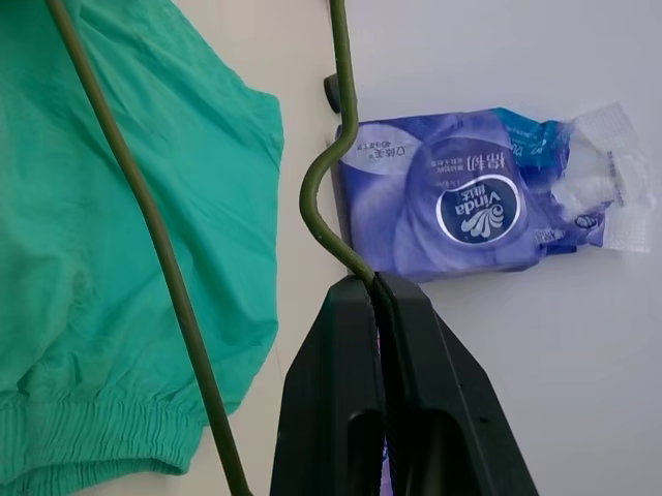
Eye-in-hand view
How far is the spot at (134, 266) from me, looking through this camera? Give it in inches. approximately 8.5in
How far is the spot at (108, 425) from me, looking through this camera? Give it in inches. approximately 7.2in
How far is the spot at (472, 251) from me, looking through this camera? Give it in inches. approximately 22.3in
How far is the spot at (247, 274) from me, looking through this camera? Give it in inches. approximately 11.9in
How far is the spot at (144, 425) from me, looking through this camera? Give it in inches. approximately 7.8in
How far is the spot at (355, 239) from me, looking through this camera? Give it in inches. approximately 22.3in
